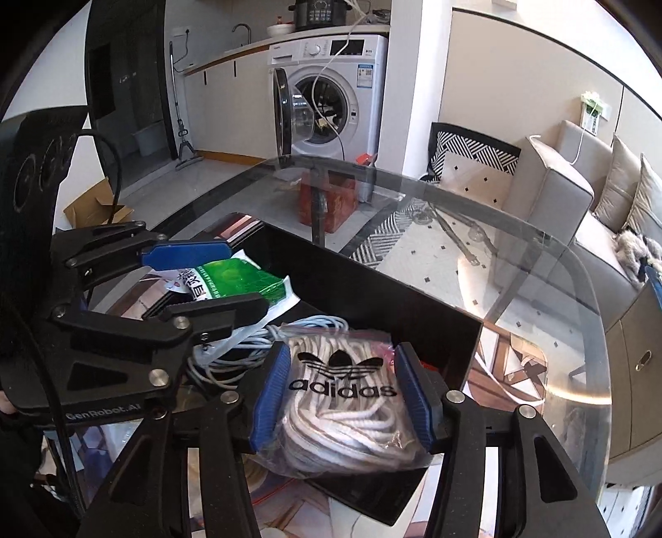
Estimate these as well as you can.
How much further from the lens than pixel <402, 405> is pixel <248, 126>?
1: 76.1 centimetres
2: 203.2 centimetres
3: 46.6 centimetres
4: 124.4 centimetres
4: 124.4 centimetres
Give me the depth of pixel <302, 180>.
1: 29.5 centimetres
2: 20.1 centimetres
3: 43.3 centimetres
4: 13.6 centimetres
3: 43.3 centimetres
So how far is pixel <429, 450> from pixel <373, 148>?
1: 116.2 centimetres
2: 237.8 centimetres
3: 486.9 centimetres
1: 116.2 centimetres
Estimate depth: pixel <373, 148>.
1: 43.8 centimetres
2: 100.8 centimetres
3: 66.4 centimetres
2: 100.8 centimetres
